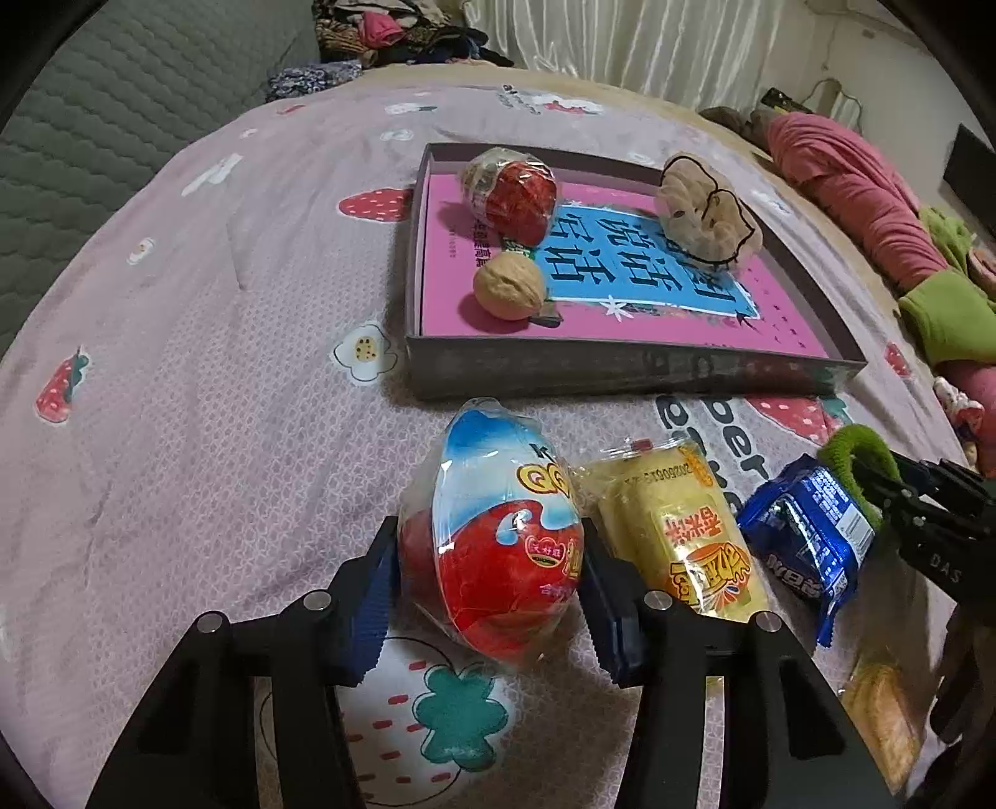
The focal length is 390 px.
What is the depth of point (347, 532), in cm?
11.9
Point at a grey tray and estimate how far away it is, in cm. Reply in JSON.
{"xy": [622, 368], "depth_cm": 15.7}
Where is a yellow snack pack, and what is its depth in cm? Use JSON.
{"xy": [678, 536], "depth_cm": 10.4}
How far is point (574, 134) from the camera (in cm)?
35.6
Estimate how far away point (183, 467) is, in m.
0.118
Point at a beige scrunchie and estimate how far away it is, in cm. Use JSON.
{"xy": [709, 218], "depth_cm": 22.8}
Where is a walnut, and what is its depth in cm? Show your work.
Location: (507, 287)
Edges: (488, 260), (533, 316)
Size in the image = sqrt((533 - 488)^2 + (316 - 260)^2) = 72 px
Physical size ≈ 3.3 cm
Depth = focal length * physical size / size in the image = 390 * 3.3 / 72 = 17.9 cm
